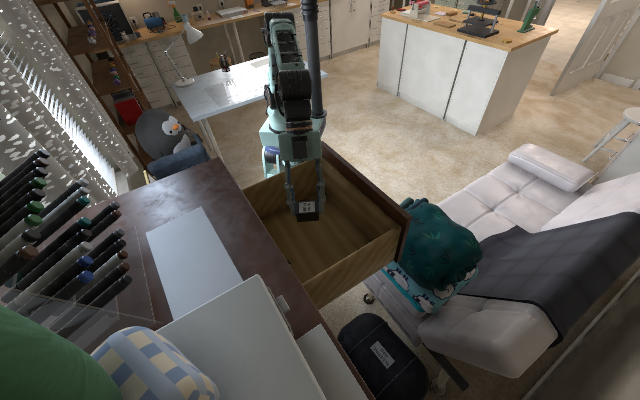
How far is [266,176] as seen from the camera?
5.111ft

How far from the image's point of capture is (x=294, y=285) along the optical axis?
494 millimetres

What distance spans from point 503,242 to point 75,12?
4.71 metres

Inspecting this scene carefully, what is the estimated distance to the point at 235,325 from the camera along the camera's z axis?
324mm

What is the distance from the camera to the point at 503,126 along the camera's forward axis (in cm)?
297.1

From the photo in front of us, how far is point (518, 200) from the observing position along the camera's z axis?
5.674ft

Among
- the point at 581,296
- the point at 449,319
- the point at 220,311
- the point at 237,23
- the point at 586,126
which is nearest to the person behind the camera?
the point at 220,311

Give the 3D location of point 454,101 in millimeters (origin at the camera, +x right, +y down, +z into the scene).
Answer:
(1418, -1039, 2904)

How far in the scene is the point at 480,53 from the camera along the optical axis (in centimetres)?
247.6

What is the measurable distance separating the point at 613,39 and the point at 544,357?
12.843 feet

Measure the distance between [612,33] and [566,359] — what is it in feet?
12.44

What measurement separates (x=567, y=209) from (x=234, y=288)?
2022 millimetres

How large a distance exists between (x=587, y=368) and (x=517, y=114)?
2843 mm

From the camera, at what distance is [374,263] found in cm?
70.5

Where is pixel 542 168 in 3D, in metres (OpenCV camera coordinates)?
(1.452, -0.206, 1.797)

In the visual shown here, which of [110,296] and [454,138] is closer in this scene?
[110,296]

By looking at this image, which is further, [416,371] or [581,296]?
[416,371]

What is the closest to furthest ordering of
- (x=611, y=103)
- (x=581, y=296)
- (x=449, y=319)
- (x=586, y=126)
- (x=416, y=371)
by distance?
(x=581, y=296), (x=449, y=319), (x=416, y=371), (x=586, y=126), (x=611, y=103)

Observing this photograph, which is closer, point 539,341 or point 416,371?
point 539,341

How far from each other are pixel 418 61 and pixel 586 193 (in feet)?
6.89

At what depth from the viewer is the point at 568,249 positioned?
1145 mm

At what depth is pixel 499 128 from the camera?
295.1cm

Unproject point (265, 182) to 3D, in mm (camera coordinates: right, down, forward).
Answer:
(-160, -52, 811)
